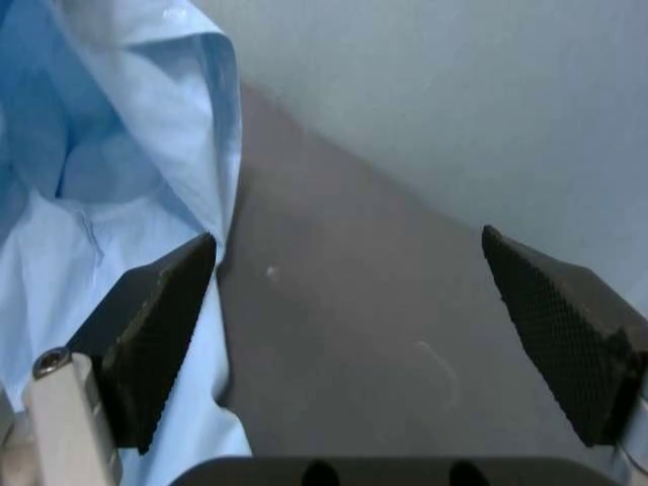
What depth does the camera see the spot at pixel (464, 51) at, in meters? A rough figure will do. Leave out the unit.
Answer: 0.40
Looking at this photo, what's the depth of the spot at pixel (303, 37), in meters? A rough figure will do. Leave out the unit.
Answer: 0.51
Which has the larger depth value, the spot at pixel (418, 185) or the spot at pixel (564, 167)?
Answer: spot at pixel (418, 185)
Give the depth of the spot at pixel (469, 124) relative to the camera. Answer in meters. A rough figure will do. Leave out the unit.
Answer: 0.43
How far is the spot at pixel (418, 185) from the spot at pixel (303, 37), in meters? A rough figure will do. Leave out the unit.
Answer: 0.25
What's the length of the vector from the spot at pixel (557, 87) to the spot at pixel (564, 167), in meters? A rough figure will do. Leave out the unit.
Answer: 0.07
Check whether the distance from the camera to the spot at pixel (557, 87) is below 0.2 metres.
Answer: No
